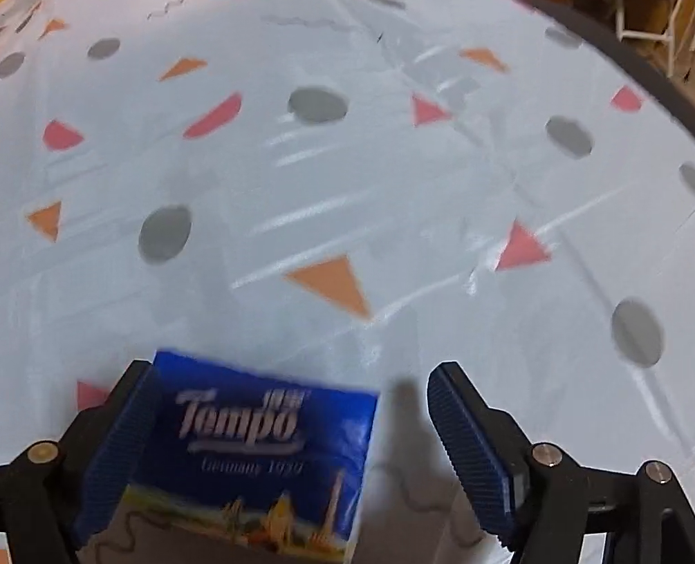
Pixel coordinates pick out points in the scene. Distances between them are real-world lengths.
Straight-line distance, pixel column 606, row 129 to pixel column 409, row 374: 0.198 metres.
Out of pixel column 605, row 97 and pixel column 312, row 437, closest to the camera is pixel column 312, row 437.
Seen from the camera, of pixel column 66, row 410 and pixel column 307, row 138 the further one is pixel column 307, row 138.
